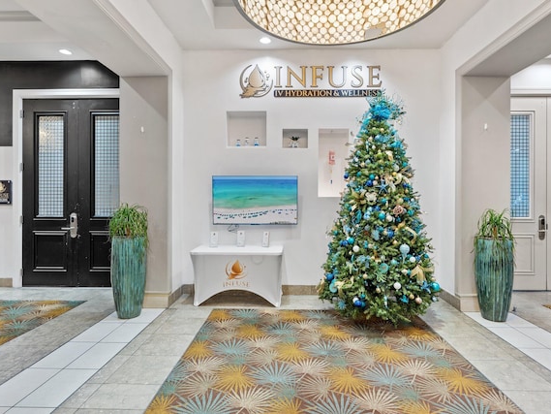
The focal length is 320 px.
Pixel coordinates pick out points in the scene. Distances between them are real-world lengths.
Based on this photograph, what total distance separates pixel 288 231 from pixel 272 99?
5.89 ft

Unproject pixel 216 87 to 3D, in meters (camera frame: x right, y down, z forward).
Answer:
(-0.80, -1.62, 4.33)

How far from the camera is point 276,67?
427cm

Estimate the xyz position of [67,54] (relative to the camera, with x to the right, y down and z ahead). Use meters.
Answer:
(-2.86, -2.09, 4.45)

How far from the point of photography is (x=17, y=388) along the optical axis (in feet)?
7.56

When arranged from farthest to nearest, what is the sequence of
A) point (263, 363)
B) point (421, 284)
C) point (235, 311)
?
point (235, 311) > point (421, 284) > point (263, 363)

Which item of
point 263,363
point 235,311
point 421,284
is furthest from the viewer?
point 235,311

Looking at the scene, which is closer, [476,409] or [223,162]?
[476,409]

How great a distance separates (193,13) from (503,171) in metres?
3.94

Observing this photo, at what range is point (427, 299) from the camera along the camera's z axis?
3135mm

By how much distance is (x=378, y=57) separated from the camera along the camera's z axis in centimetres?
419

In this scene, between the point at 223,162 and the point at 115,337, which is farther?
the point at 223,162

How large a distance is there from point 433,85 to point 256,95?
2.37 metres

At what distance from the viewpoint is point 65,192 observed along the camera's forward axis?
4.74 metres

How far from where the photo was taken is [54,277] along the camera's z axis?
15.7ft

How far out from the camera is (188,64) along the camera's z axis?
4326mm

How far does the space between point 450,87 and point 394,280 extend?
255cm

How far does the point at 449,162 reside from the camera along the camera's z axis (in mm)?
3849

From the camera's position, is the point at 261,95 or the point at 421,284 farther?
the point at 261,95

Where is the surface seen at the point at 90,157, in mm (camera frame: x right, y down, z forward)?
(-2691, -720, 4705)

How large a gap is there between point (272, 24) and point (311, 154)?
290 centimetres

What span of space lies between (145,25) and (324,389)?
11.9ft

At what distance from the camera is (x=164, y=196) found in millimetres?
3886
